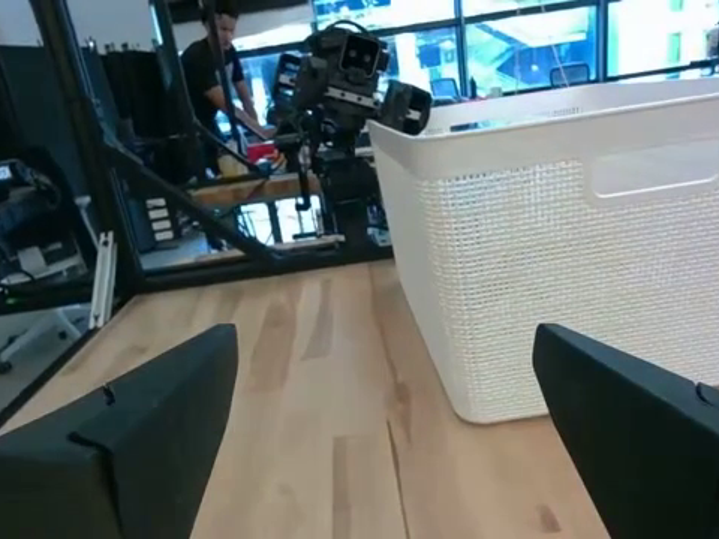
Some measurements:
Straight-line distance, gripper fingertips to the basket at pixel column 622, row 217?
around 24.4cm
